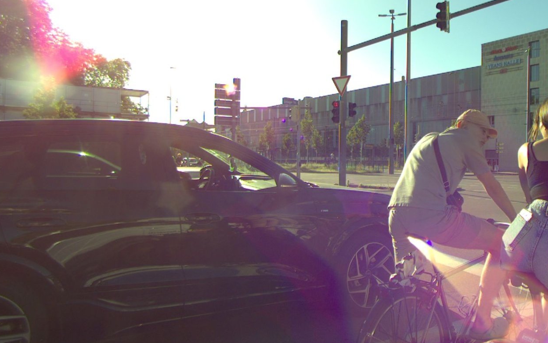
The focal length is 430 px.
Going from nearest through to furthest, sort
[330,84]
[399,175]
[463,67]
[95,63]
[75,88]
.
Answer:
[399,175]
[330,84]
[75,88]
[95,63]
[463,67]

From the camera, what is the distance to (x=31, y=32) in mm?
49698

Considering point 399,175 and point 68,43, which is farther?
point 68,43

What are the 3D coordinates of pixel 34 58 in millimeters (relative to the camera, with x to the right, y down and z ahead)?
(-29495, -13607, 57051)

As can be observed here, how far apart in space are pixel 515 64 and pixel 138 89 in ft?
183

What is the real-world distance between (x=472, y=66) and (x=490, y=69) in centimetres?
383

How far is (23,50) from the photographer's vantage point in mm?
51629

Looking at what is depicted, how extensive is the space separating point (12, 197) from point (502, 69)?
7615 cm

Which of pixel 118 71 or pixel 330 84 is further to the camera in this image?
pixel 118 71

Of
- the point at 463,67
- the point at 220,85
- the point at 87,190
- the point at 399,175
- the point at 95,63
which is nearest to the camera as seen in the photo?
the point at 399,175

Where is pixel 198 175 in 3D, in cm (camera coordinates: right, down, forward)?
(-80, 4, 484)

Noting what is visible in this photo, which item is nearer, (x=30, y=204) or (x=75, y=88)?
(x=30, y=204)

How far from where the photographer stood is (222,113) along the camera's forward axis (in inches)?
1311

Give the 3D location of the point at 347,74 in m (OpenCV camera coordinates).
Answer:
(2.76, -3.48, 15.79)

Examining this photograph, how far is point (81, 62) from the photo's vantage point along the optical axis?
214ft

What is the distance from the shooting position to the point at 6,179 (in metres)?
2.91

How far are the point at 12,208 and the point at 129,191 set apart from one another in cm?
67

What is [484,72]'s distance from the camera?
69.1m

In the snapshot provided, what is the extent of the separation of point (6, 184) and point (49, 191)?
0.24 metres

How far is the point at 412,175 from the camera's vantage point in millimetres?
2450

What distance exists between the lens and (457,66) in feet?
243

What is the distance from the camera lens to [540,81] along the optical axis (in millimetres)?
60876

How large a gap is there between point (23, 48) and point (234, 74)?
3211 cm
